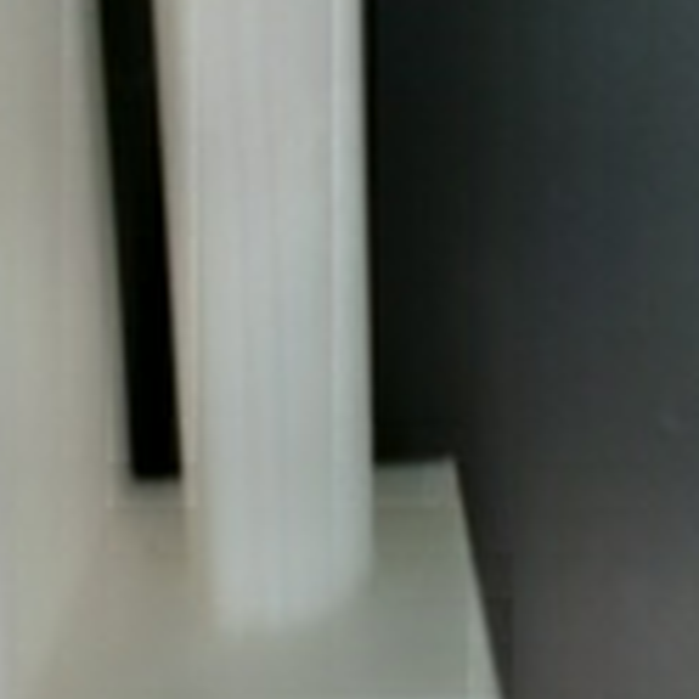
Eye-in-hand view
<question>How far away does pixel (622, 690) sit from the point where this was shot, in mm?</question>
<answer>96 mm</answer>
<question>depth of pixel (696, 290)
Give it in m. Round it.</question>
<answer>0.09 m</answer>
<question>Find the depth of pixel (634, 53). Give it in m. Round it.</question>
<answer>0.09 m</answer>
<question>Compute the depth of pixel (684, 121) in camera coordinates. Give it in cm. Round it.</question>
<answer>9 cm</answer>
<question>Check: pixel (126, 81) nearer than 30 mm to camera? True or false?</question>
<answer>False</answer>
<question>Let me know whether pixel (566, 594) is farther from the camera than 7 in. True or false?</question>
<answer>False</answer>
